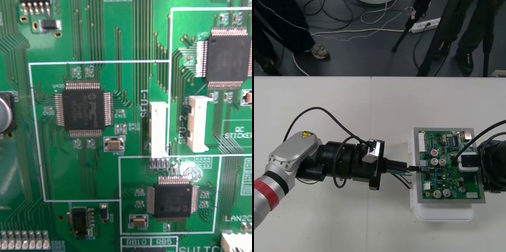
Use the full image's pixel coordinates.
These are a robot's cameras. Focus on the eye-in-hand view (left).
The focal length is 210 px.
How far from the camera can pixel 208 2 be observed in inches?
1.74

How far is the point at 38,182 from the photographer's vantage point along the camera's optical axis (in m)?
0.055

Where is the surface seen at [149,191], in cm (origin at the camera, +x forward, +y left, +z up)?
(5.5, -0.6, -1.7)

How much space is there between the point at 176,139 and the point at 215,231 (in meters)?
0.030

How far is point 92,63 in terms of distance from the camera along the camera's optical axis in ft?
0.155

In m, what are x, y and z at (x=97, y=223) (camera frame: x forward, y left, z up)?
(0.058, 0.008, -0.027)

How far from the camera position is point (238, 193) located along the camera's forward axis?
56mm

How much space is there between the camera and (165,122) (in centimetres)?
4.8

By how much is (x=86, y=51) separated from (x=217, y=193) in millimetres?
50

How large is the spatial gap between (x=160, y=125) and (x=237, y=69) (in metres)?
0.022

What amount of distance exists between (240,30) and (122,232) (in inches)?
2.35

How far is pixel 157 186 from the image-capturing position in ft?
0.178

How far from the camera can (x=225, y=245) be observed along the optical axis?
2.29 inches

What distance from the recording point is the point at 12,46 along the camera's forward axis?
0.151ft

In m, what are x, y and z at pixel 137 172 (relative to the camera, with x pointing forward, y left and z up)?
(0.054, -0.003, -0.012)

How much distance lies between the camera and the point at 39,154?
0.172 ft

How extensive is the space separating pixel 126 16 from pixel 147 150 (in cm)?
3.2

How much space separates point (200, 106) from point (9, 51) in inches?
1.79
